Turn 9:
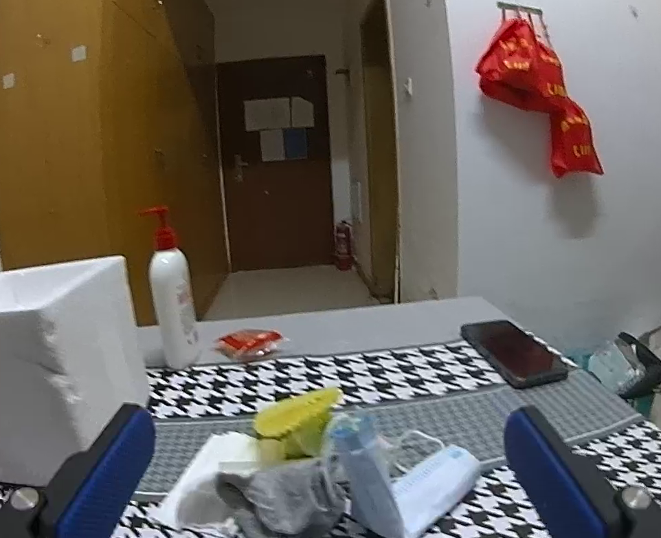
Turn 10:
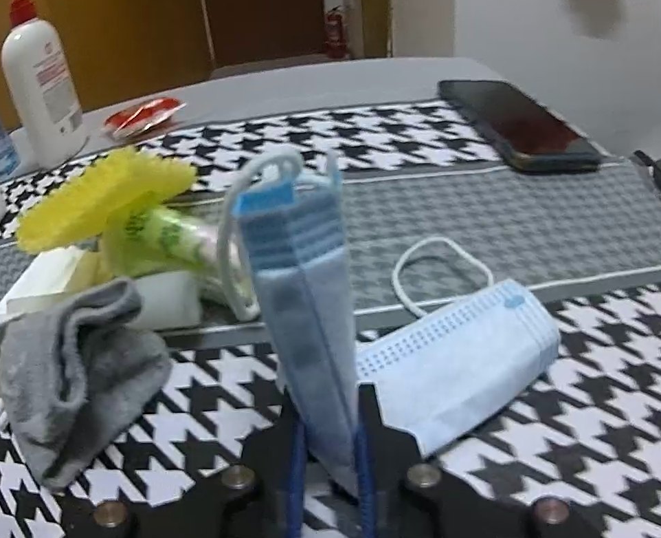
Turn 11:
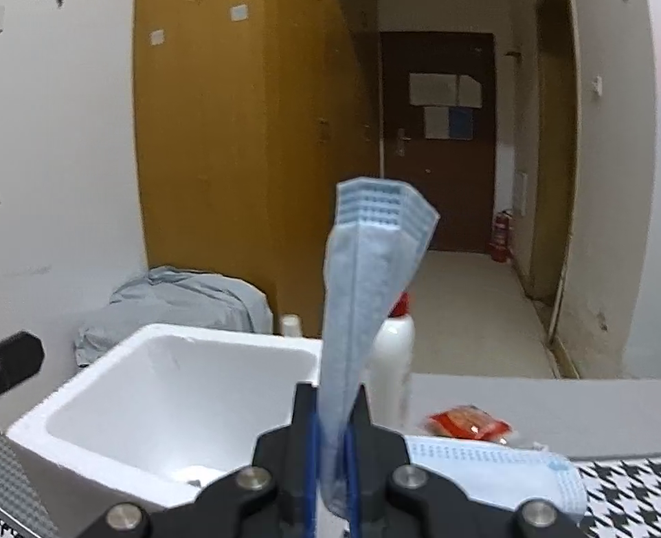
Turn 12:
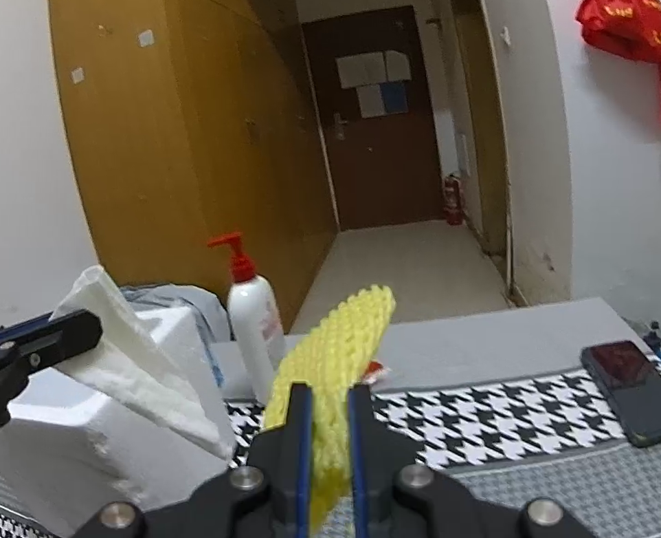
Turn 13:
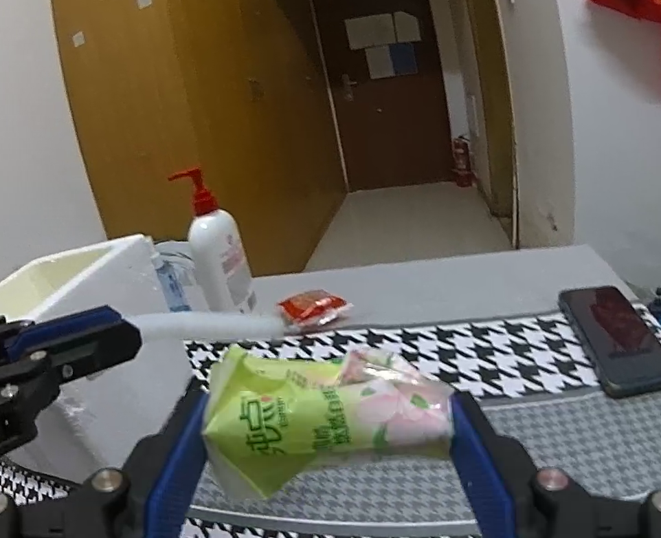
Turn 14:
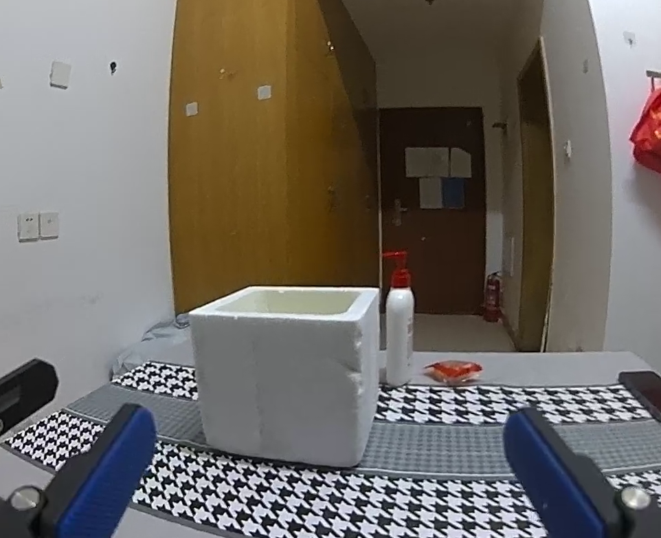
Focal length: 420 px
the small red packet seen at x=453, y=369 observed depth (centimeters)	60.9
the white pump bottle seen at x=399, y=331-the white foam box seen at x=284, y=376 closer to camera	white foam box
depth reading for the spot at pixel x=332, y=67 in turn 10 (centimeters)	45.4
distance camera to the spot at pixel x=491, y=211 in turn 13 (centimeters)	285.0
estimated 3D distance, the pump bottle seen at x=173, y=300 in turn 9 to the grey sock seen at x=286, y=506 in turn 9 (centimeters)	31.0
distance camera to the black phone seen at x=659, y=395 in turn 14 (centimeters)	45.0
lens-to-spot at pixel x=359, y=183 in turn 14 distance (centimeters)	317.6
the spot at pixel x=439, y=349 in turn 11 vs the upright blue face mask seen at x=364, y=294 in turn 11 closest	upright blue face mask seen at x=364, y=294 in turn 11
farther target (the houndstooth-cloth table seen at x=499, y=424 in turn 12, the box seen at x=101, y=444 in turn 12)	houndstooth-cloth table
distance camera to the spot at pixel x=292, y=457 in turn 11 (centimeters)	8.6
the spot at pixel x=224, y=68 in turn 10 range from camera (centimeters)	338.3
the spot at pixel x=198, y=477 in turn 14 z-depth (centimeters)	38.0
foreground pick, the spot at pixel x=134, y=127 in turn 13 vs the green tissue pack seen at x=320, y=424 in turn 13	green tissue pack seen at x=320, y=424 in turn 13
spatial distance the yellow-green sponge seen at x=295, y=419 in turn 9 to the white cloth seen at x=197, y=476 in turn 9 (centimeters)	9.7
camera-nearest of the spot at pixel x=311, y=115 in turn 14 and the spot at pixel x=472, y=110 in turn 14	spot at pixel x=311, y=115 in turn 14
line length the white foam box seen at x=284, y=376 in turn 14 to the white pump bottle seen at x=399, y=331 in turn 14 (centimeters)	25.1
